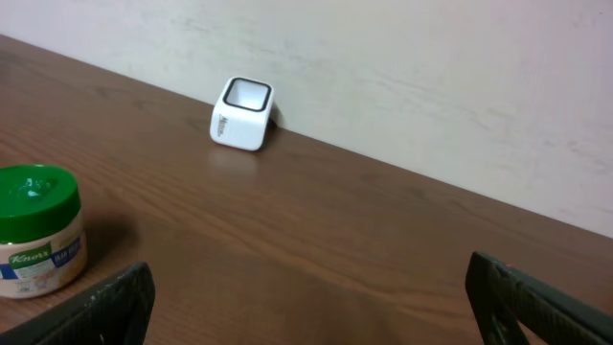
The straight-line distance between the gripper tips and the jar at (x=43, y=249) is 8.6 inches.
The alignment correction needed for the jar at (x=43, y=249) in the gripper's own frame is 7.2 inches to the left and 2.7 inches down.
